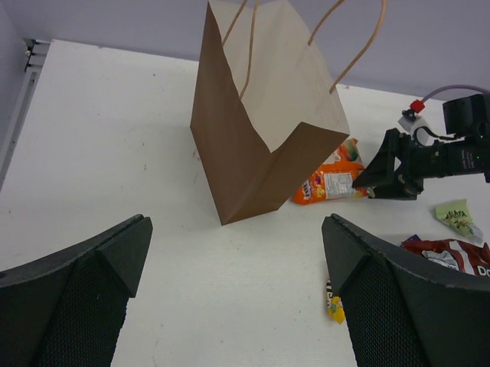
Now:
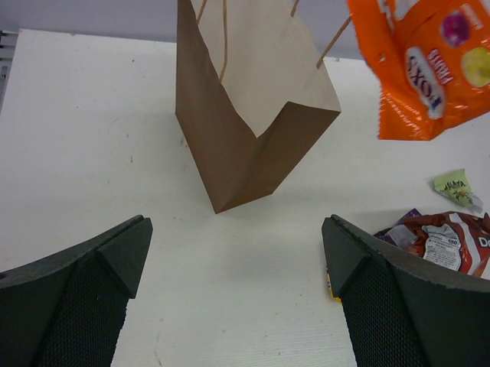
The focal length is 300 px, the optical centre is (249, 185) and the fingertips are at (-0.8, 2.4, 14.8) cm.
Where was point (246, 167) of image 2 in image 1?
[256, 181]
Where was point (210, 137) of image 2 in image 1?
[223, 150]
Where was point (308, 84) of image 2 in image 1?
[320, 107]
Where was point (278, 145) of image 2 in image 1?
[288, 162]
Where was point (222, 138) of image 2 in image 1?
[236, 152]
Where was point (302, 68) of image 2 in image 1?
[315, 92]
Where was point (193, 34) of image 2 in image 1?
[217, 55]
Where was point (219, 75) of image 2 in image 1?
[239, 94]
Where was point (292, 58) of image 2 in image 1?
[307, 83]
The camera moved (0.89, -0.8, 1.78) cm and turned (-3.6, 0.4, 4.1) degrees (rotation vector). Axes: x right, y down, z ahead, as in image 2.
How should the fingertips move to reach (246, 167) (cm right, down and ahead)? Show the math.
Match in image 1: (256, 181)
Lens distortion: small
Corrected for the turn = (256, 181) rotated by (3.6, -0.4, -4.1) degrees = (253, 162)
Shift in x = 253 - 246 = 7 px, too small to triangulate
Estimated depth ~ 34.1 cm
Right of the camera = (x - centre x) * depth / focal length = (246 - 249) * 34.1 / 300 = -0.3 cm
Down from the camera = (y - centre y) * depth / focal length = (167 - 185) * 34.1 / 300 = -2.0 cm
Offset = (right, down, depth) - fingertips = (-0.3, -2.0, 34.1) - (-0.8, 2.4, 14.8) = (0.5, -4.4, 19.3) cm
Would closing now pinch that exact spot? no
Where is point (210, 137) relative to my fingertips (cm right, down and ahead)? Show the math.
Match in image 1: (223, 150)
Lens distortion: small
Corrected for the turn = (223, 150) rotated by (3.6, -0.4, -4.1) degrees = (218, 133)
Shift in x = 218 - 210 = 8 px, too small to triangulate
Estimated depth ~ 39.5 cm
Right of the camera = (x - centre x) * depth / focal length = (210 - 249) * 39.5 / 300 = -5.1 cm
Down from the camera = (y - centre y) * depth / focal length = (137 - 185) * 39.5 / 300 = -6.3 cm
Offset = (right, down, depth) - fingertips = (-5.1, -6.3, 39.5) - (-0.8, 2.4, 14.8) = (-4.3, -8.7, 24.7) cm
Would closing now pinch that exact spot? no
